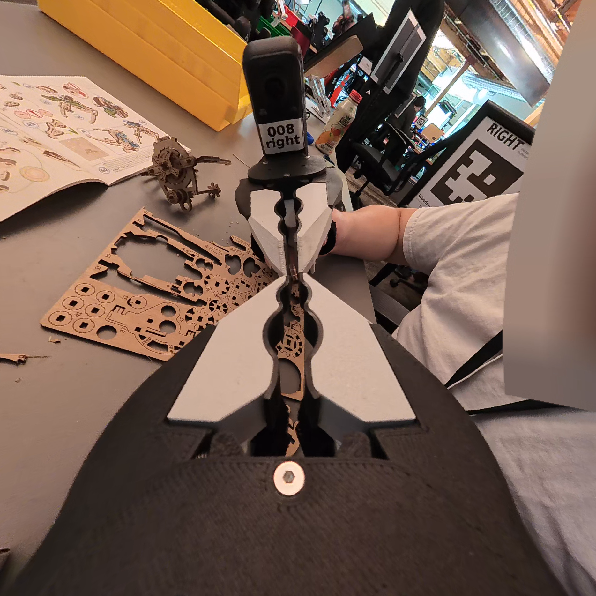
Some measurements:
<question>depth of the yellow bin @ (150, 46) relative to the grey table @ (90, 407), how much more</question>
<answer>22.8 centimeters</answer>
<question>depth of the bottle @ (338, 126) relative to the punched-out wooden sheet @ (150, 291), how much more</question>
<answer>62.3 centimeters</answer>
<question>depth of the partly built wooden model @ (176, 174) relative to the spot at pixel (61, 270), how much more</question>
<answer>7.4 centimeters</answer>
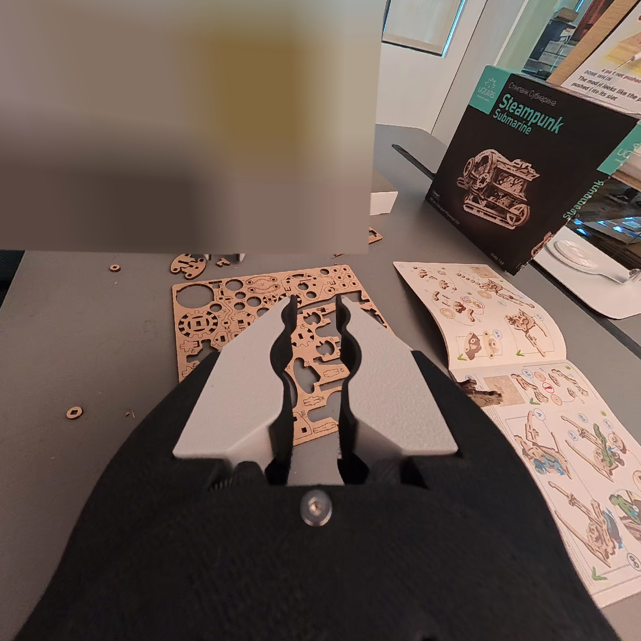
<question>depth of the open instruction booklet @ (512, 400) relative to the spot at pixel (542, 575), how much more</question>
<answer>18.5 centimeters</answer>
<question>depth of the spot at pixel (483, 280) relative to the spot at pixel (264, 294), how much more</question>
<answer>6.8 centimeters</answer>
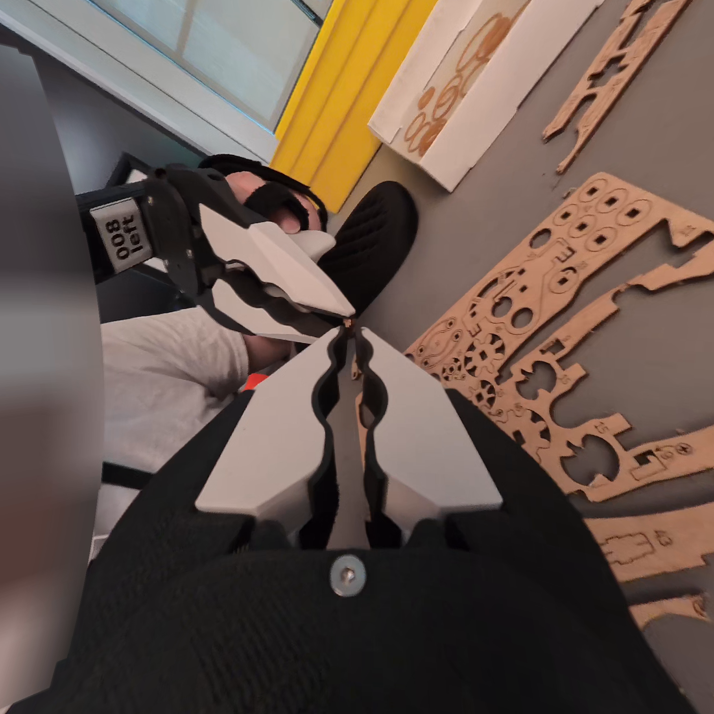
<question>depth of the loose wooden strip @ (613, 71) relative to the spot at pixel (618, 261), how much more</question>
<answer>3.1 centimeters</answer>
